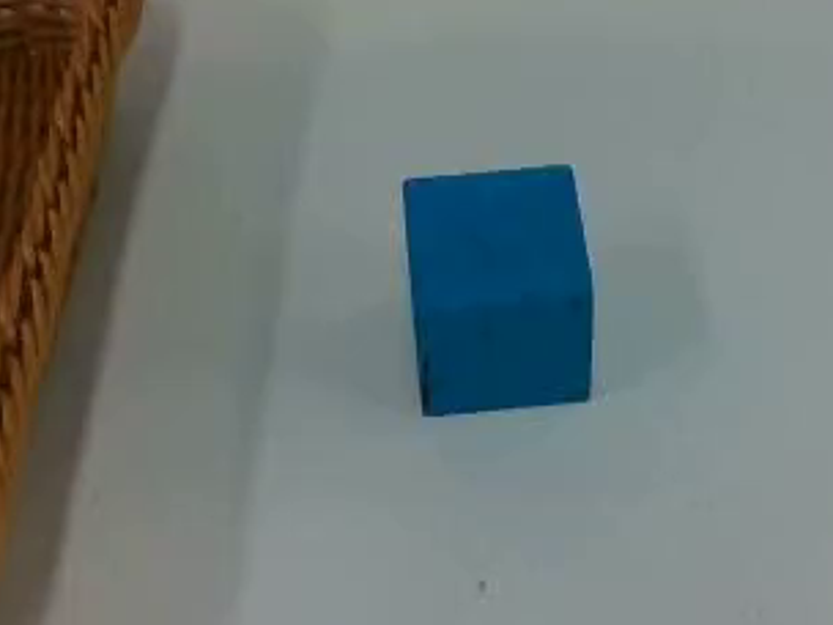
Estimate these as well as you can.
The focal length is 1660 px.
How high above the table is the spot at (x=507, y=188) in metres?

0.051 metres.

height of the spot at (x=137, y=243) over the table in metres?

0.000 metres.

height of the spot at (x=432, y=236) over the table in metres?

0.052 metres.

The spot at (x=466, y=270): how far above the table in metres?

0.051 metres.

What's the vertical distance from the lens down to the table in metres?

0.390 metres.

